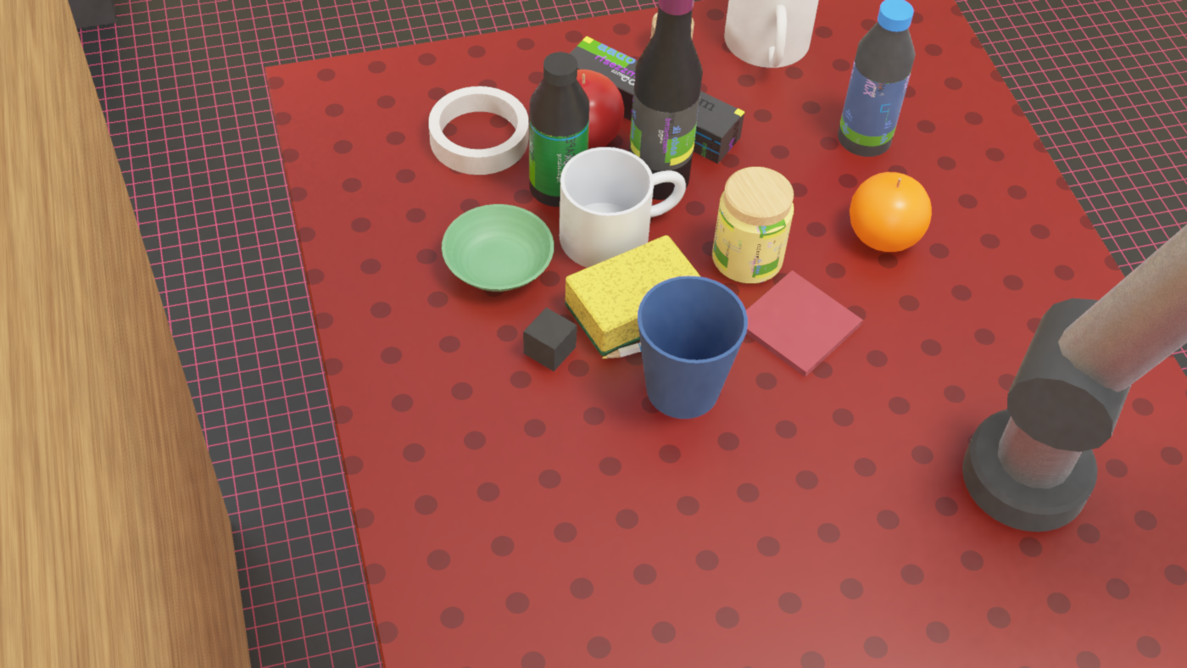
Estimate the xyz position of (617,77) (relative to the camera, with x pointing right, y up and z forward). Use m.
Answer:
(0.024, 0.252, 1.474)

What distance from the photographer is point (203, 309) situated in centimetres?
241.2

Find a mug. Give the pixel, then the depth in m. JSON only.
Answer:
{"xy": [610, 192], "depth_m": 1.406}

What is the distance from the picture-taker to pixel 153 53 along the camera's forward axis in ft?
9.08

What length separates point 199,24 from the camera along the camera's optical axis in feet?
9.25

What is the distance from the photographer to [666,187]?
1.42m

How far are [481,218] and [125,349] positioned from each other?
338 millimetres

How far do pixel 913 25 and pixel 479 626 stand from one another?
0.82 meters

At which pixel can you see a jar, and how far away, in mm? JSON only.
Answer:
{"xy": [753, 225], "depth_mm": 1303}

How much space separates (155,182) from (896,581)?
1763 millimetres

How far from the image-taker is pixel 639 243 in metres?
1.36

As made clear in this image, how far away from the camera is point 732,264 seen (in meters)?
1.35

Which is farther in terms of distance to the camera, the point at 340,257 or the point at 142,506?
the point at 340,257

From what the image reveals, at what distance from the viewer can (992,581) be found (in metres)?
1.19

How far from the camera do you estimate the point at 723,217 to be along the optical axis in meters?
1.32

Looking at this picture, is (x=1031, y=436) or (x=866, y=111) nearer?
(x=1031, y=436)

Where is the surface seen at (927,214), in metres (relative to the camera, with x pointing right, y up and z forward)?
(0.303, 0.109, 1.362)

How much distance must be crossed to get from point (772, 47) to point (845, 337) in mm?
352

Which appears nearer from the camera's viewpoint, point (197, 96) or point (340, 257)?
point (340, 257)
